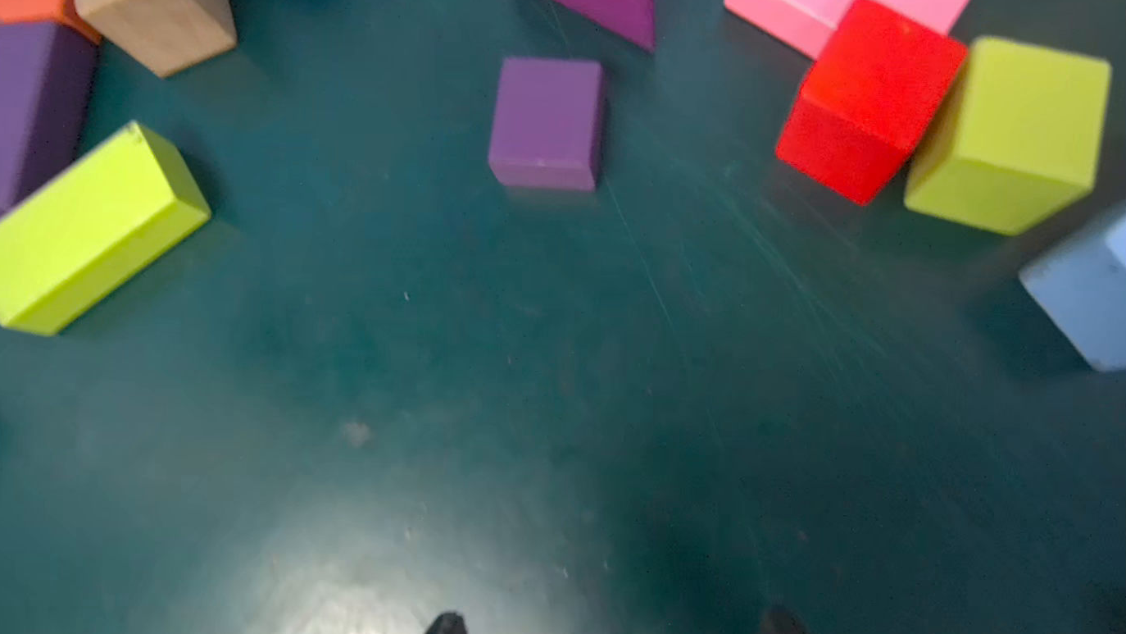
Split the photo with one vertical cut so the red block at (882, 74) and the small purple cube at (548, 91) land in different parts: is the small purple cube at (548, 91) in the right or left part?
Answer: left
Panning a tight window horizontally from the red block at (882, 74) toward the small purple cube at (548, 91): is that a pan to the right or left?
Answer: left
